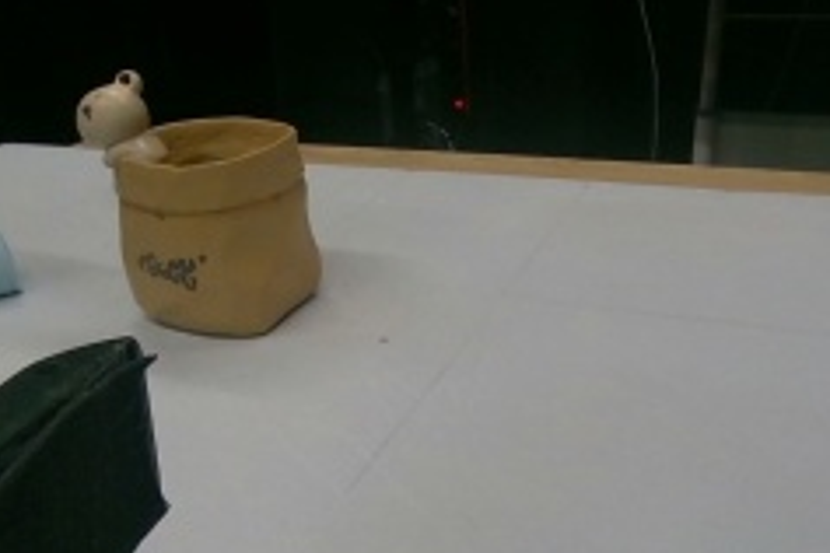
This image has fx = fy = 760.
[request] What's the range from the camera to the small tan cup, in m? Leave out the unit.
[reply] 0.295
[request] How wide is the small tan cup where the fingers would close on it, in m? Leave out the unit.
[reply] 0.075
